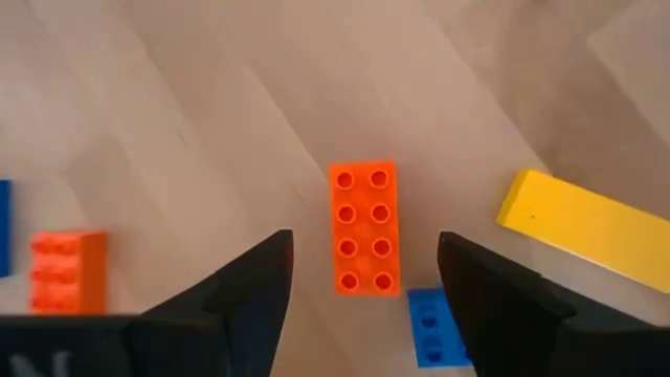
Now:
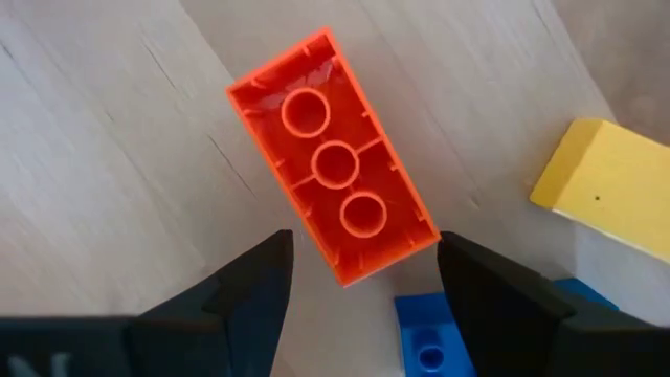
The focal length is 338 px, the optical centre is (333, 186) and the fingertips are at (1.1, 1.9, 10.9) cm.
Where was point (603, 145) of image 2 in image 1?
[530, 184]
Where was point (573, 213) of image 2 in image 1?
[516, 226]
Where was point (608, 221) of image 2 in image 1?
[541, 231]
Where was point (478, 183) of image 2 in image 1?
[459, 211]
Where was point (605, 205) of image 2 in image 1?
[538, 221]
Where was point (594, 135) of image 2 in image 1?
[524, 179]
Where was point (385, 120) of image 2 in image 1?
[404, 178]
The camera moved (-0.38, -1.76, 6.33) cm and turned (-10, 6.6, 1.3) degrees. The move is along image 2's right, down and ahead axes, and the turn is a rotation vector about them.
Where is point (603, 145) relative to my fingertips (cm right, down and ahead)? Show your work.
Same point in image 1: (530, 184)
Lens distortion: small
Without the rotation = (530, 184) rotated by (10, -6.6, -1.3) degrees = (483, 122)
Shift in x = 483 - 603 = -120 px
Pixels from centre = 483 - 333 = 150 px
Depth = (focal length × move right - pixels from centre × move ahead) / shift = (338 × (-0.38) - 150 × 6.33) / (-120) = (-128.44 - 949.5) / (-120) = -1077.94 / (-120) = 9.0 cm
Right of the camera = (x - centre x) × depth / focal length = (603 - 333) × 9.0 / 338 = 7.2 cm
Down from the camera = (y - centre y) × depth / focal length = (145 - 186) × 9.0 / 338 = -1.1 cm
Offset = (right, down, depth) - fingertips = (7.2, -1.1, 9.0) - (1.1, 1.9, 10.9) = (6.1, -3.0, -1.9) cm
If I closed now, would that point be between the fingertips? no
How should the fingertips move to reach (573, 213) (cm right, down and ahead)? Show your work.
Same point in image 1: (516, 226)
Lens distortion: small
Without the rotation = (516, 226) rotated by (10, -6.6, -1.3) degrees = (468, 163)
Shift in x = 468 - 573 = -105 px
Pixels from centre = 468 - 333 = 135 px
Depth = (focal length × move right - pixels from centre × move ahead) / shift = (338 × (-0.38) - 135 × 6.33) / (-105) = (-128.44 - 854.55) / (-105) = -982.99 / (-105) = 9.4 cm
Right of the camera = (x - centre x) × depth / focal length = (573 - 333) × 9.4 / 338 = 6.7 cm
Down from the camera = (y - centre y) × depth / focal length = (213 - 186) × 9.4 / 338 = 0.8 cm
Offset = (right, down, depth) - fingertips = (6.7, 0.8, 9.4) - (1.1, 1.9, 10.9) = (5.6, -1.1, -1.5) cm
If I closed now, would that point be between the fingertips? no
